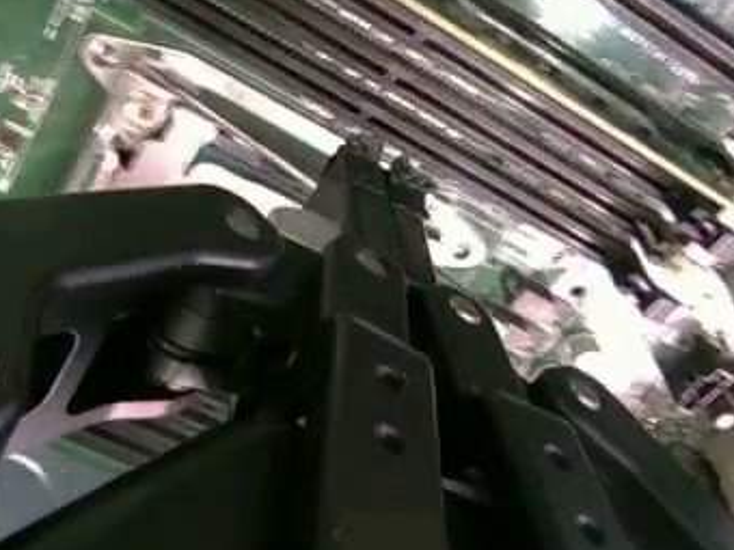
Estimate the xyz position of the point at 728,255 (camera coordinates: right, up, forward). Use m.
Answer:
(0.077, 0.004, 0.190)

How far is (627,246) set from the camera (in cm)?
20.5

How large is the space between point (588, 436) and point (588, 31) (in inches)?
3.90

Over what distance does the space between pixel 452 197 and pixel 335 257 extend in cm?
9.0

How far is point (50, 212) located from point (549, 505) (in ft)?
0.20

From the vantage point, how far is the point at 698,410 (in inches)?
9.53

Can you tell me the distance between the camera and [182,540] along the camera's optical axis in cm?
6.9

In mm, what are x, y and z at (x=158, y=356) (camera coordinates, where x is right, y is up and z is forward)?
(-26, -10, 106)

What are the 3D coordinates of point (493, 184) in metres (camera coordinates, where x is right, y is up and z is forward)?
(0.028, 0.020, 0.195)

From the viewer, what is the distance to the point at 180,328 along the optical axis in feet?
0.34

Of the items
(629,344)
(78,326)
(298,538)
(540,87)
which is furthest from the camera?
(629,344)

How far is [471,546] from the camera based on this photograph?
0.09 m

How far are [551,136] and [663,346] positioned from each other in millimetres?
72

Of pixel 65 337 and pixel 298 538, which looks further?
pixel 65 337

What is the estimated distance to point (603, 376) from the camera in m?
0.23

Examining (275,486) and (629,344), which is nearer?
(275,486)

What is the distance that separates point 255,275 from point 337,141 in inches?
3.45

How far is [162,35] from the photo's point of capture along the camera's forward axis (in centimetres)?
17.6

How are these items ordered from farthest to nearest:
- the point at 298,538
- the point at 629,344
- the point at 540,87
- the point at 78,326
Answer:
the point at 629,344, the point at 540,87, the point at 78,326, the point at 298,538

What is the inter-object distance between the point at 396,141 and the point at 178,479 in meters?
0.12

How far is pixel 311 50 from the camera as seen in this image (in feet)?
0.58

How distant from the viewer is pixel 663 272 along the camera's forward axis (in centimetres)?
19.8
